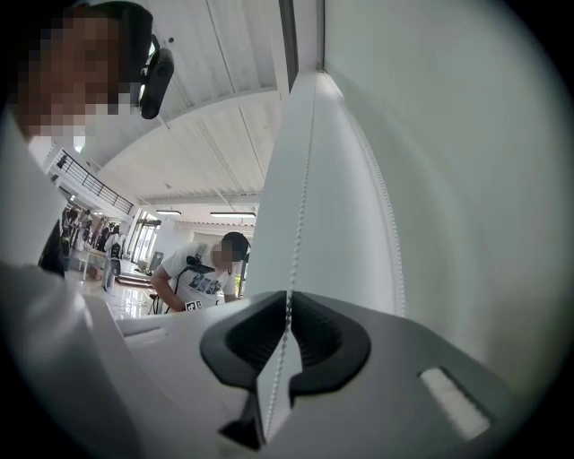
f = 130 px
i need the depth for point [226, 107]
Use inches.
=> around 42.9 in
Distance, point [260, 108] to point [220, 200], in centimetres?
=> around 231.2 cm
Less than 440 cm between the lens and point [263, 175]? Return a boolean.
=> true
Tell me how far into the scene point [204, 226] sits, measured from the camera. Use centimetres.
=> around 472.1 cm
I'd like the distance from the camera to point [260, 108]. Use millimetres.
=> around 1196 mm
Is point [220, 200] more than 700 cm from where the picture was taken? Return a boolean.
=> false
